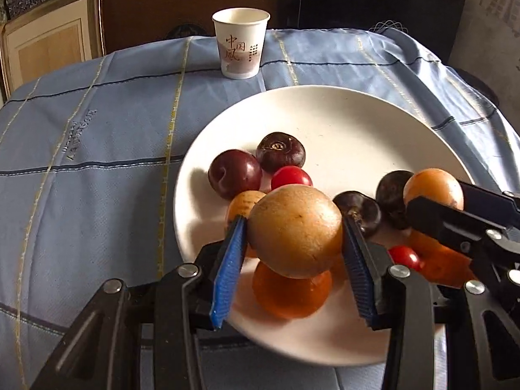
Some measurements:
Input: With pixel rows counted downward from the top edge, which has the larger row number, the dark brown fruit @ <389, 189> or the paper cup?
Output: The dark brown fruit.
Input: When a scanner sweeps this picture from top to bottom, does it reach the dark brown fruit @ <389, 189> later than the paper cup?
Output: Yes.
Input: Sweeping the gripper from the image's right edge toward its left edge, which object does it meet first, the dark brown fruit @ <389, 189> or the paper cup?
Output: The dark brown fruit.
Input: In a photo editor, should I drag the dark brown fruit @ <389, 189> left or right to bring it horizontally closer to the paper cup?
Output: Left.
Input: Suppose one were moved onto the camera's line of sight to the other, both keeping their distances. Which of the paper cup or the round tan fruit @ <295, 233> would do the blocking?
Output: The round tan fruit.
